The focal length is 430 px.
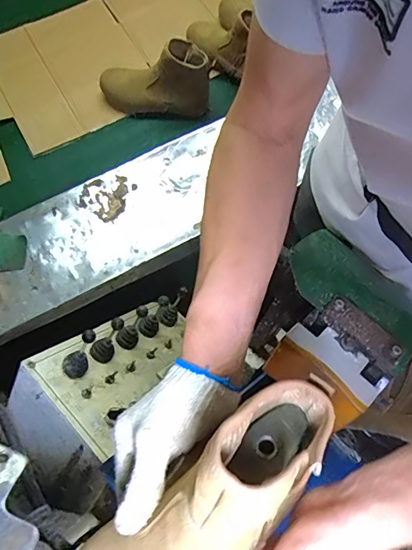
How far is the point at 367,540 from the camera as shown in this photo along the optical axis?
0.291 m

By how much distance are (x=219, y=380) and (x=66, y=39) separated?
1.074m

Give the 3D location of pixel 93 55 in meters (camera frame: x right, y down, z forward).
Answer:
(-0.301, -0.588, 1.151)

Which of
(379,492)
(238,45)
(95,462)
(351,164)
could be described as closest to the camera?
(379,492)

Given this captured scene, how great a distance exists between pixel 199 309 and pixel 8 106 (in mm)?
942

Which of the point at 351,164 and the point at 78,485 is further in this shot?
the point at 78,485

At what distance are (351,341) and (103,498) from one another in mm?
391

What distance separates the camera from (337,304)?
1.489 ft

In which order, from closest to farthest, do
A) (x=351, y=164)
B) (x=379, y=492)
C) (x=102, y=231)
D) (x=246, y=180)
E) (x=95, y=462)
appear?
1. (x=379, y=492)
2. (x=246, y=180)
3. (x=351, y=164)
4. (x=95, y=462)
5. (x=102, y=231)

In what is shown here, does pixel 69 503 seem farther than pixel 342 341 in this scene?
Yes

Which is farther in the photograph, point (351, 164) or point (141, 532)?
point (351, 164)

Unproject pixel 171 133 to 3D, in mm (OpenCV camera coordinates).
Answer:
(-81, -337, 1026)

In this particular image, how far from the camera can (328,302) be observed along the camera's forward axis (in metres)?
0.458

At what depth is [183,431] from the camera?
13.38 inches

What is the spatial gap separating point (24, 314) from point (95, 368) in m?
0.203

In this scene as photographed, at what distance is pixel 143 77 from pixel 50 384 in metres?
0.689

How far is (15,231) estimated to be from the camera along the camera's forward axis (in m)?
0.865

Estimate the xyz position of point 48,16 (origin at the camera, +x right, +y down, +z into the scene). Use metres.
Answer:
(-0.413, -0.675, 1.125)

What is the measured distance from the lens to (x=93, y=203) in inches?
35.14

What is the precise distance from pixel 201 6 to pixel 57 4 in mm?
409

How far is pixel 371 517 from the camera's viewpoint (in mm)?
294

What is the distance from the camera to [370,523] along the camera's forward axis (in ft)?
0.962

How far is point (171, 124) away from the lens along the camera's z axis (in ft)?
3.357
